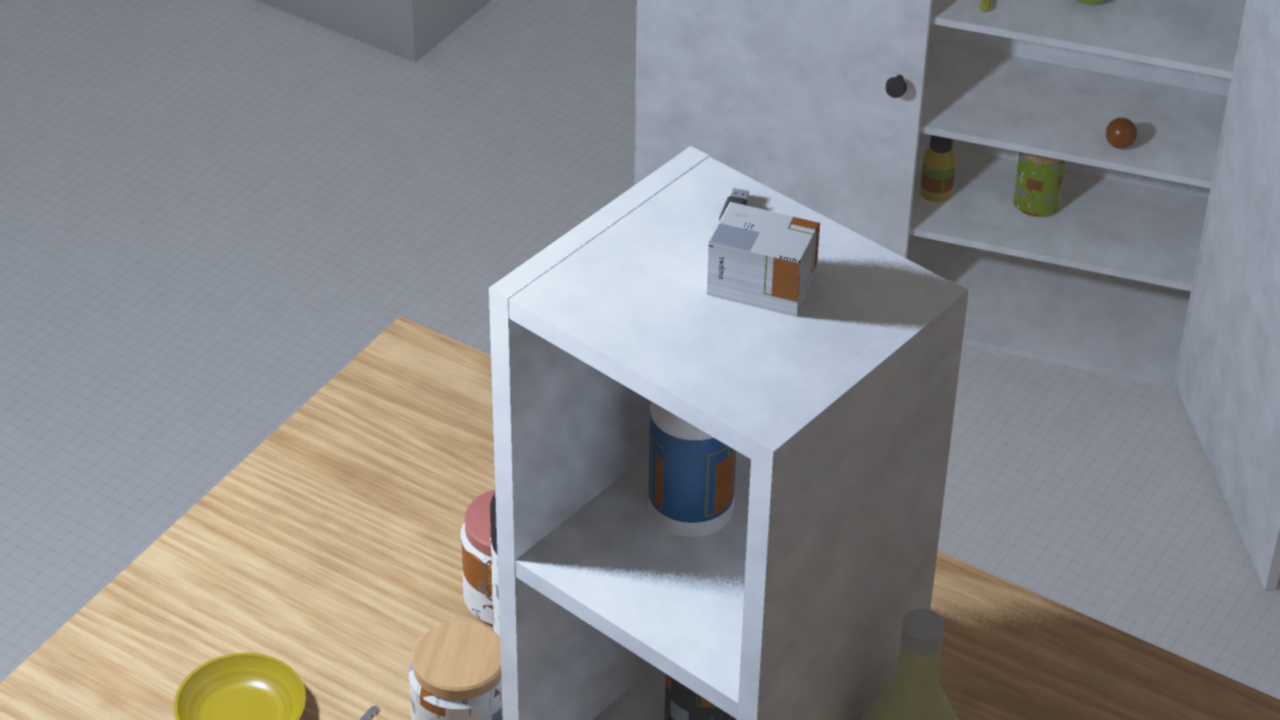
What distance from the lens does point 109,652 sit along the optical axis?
2315mm

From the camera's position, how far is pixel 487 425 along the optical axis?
2535 millimetres

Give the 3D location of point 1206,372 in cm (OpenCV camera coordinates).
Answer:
(72.5, 1.6, 347.7)

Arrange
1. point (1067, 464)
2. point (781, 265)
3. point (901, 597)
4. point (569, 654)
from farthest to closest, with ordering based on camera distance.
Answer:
1. point (1067, 464)
2. point (569, 654)
3. point (901, 597)
4. point (781, 265)

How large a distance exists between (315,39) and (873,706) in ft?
7.894

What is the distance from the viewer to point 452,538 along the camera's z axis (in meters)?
2.423

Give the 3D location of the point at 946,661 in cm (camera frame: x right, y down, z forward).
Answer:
(26.2, 25.7, 231.9)

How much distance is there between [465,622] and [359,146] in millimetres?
1881

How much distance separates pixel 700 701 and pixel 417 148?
6.391 feet

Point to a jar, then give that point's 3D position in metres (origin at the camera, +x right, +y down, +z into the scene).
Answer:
(456, 673), at (-0.146, 0.249, 2.160)

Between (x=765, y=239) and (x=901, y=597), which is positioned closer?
(x=765, y=239)

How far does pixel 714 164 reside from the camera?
1.973 metres

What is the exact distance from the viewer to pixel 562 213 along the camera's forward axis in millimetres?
3874

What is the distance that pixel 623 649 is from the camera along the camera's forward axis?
2.229 metres

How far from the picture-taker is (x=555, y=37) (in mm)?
4204

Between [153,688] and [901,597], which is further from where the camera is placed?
[153,688]

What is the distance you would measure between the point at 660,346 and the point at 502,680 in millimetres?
420

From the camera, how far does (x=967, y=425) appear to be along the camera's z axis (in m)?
3.548
